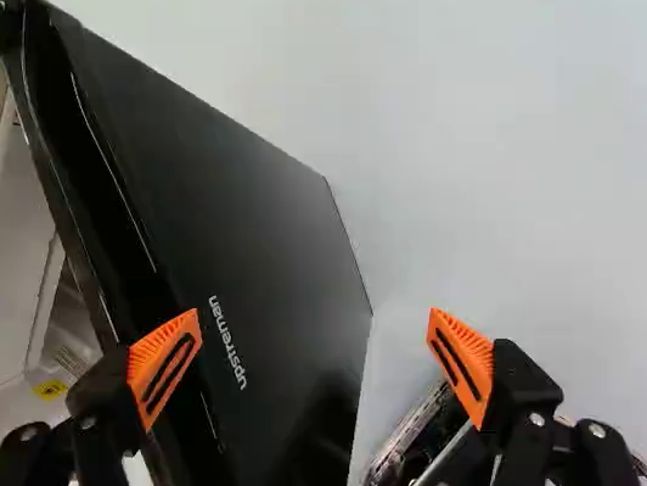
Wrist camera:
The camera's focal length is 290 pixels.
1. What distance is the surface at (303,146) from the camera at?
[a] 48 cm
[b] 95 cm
b
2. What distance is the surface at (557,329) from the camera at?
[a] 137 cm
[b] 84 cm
b
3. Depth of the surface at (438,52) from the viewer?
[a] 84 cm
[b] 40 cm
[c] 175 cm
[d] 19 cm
a
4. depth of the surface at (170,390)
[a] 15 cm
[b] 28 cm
a
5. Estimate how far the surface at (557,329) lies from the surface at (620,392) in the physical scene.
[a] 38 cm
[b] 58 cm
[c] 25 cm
c
